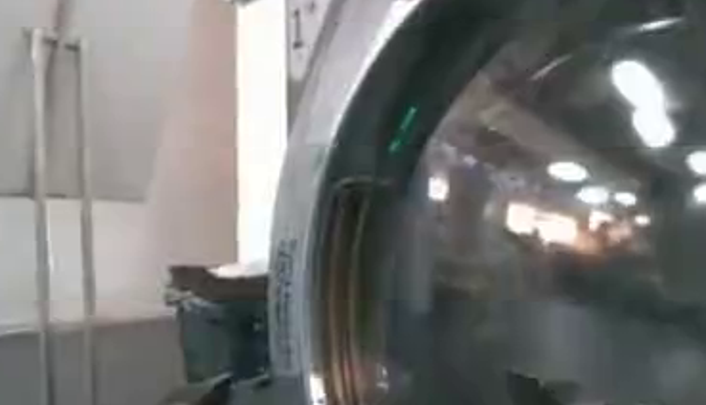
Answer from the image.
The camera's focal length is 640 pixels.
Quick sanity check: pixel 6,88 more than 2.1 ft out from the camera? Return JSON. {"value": true}
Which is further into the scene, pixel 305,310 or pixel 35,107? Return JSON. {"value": "pixel 35,107"}
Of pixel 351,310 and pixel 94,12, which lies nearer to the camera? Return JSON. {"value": "pixel 351,310"}
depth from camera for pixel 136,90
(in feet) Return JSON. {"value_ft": 5.4}
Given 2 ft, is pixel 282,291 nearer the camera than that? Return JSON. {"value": true}
